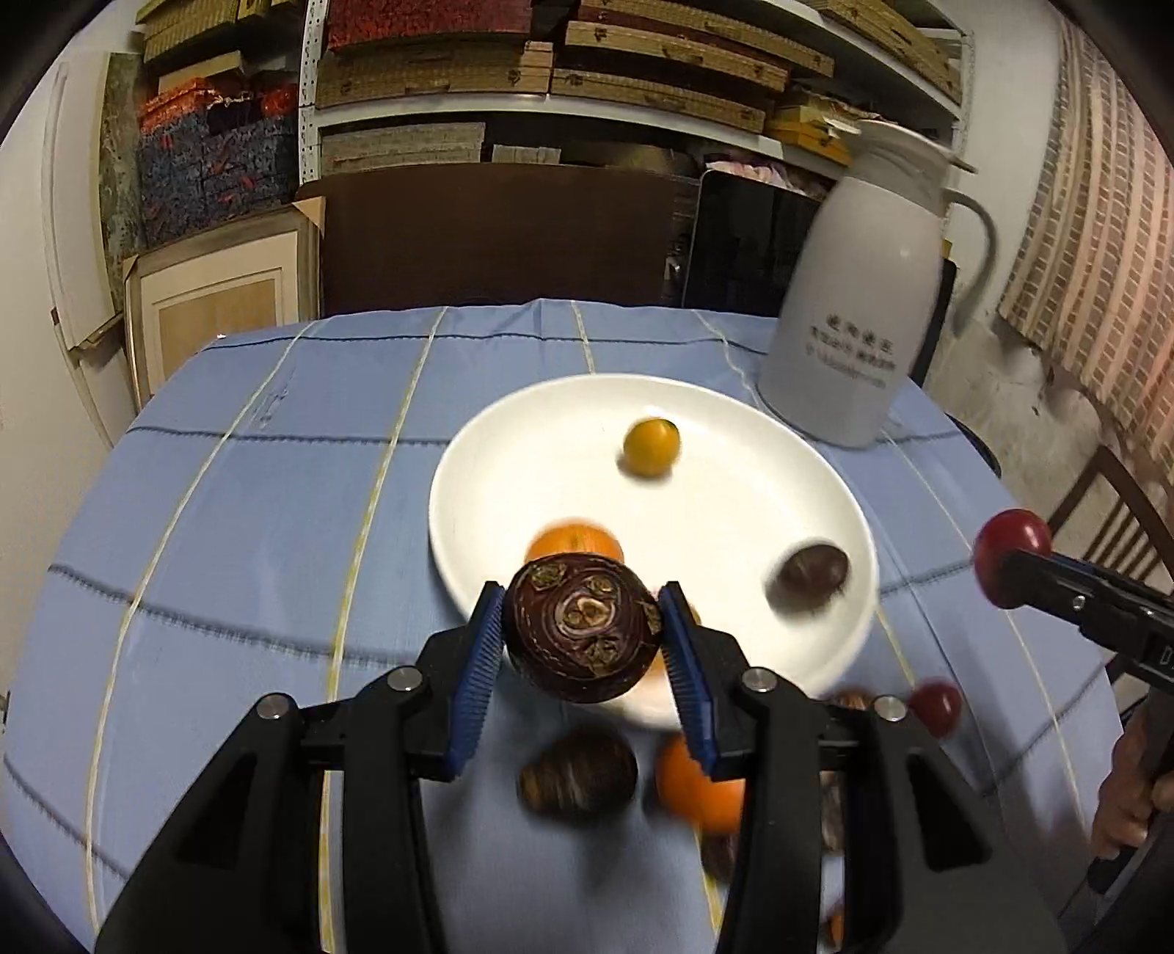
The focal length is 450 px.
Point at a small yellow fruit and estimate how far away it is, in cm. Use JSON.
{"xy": [650, 446], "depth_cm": 27.7}
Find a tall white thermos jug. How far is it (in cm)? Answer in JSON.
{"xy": [855, 309], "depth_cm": 29.5}
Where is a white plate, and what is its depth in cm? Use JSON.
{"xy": [513, 448], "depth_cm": 28.4}
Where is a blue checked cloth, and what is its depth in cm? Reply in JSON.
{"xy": [257, 514], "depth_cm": 23.8}
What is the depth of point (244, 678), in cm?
16.2
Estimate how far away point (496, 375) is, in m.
0.382
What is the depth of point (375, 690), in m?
0.074
